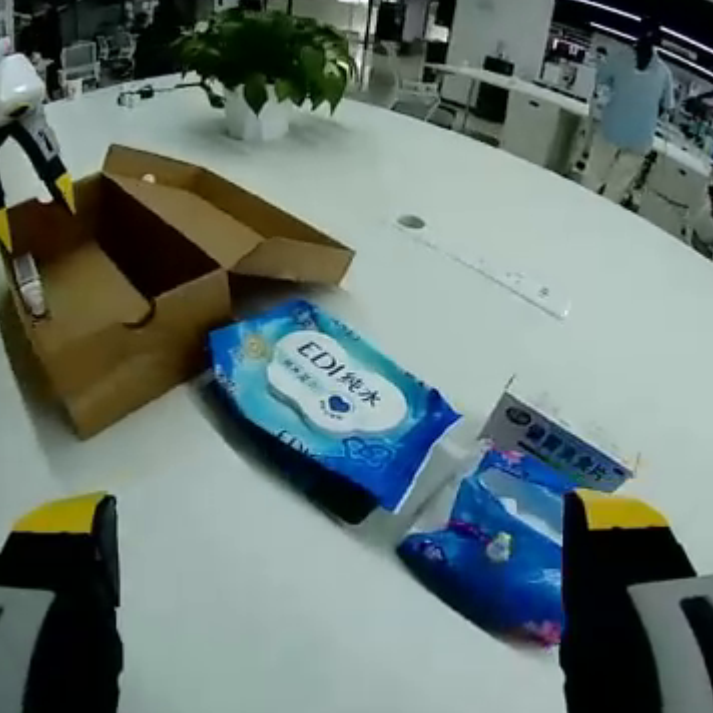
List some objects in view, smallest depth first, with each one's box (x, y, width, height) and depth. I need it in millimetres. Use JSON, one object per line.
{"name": "blue wet wipe pack", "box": [399, 449, 176, 198], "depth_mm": 191}
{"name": "cardboard box", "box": [481, 381, 158, 112], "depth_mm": 271}
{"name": "blue wet wipe pack", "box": [208, 300, 251, 211], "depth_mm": 299}
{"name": "cardboard box", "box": [6, 146, 346, 293], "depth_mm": 422}
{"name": "white power strip", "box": [395, 220, 176, 100], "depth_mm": 480}
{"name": "potted green plant", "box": [176, 10, 180, 130], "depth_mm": 674}
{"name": "office chair", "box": [369, 52, 74, 70], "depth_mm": 2762}
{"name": "office chair", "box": [60, 42, 40, 48], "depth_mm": 3780}

